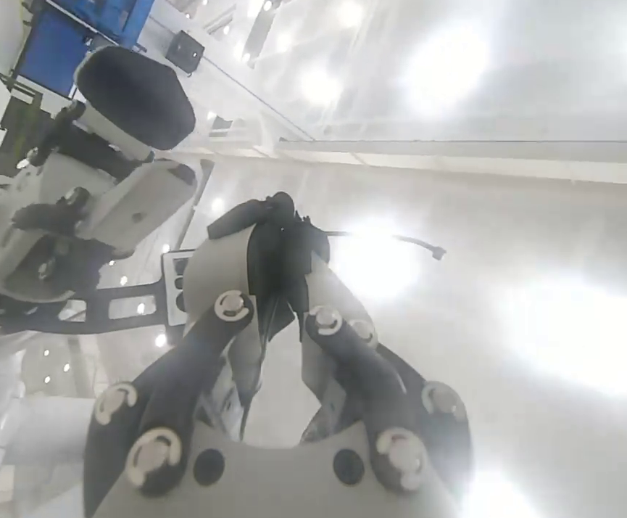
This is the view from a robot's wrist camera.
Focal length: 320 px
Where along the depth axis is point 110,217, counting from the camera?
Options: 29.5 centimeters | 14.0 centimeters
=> 14.0 centimeters
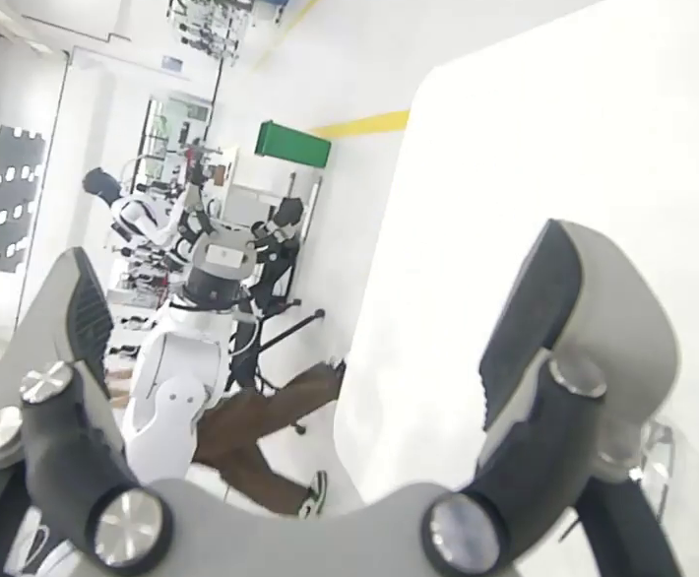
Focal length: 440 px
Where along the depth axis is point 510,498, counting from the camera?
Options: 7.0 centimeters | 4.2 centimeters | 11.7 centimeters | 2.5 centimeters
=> 7.0 centimeters
